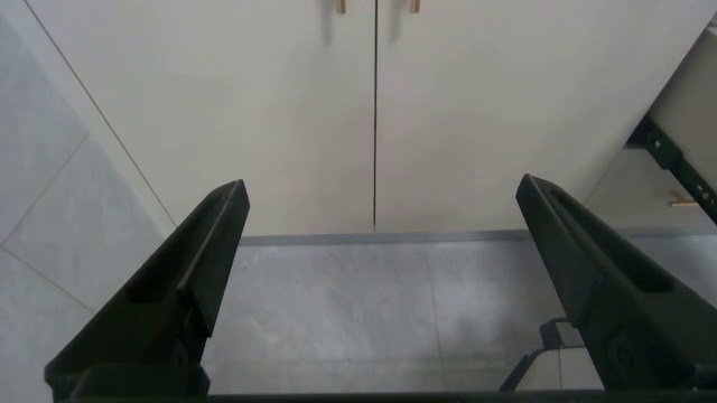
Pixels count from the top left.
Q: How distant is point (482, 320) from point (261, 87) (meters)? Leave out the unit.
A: 0.583
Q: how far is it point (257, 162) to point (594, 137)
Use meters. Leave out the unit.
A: 0.529
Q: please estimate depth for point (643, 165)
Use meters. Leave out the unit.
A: 0.613
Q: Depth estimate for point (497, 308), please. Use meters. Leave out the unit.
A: 0.735
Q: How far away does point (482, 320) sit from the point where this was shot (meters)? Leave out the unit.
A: 0.718
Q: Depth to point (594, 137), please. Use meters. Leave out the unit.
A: 0.567
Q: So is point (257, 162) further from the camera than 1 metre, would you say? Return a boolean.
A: false
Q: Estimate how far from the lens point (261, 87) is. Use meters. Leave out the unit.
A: 0.478
